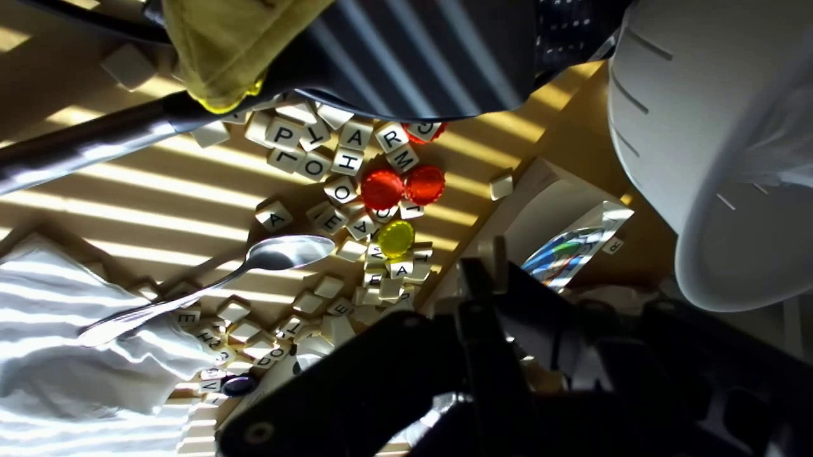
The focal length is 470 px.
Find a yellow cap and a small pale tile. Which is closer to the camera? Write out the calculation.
Yellow cap: at (396, 238), depth ≈ 36.4 cm
Small pale tile: at (500, 263), depth ≈ 15.5 cm
Depths: 15.5 < 36.4
Answer: small pale tile
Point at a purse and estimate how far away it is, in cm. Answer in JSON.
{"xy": [232, 47], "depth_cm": 15.1}
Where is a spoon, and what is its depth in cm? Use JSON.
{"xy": [285, 253], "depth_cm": 33.6}
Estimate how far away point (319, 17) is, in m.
0.236
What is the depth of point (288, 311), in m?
0.387
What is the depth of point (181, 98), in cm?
22.1
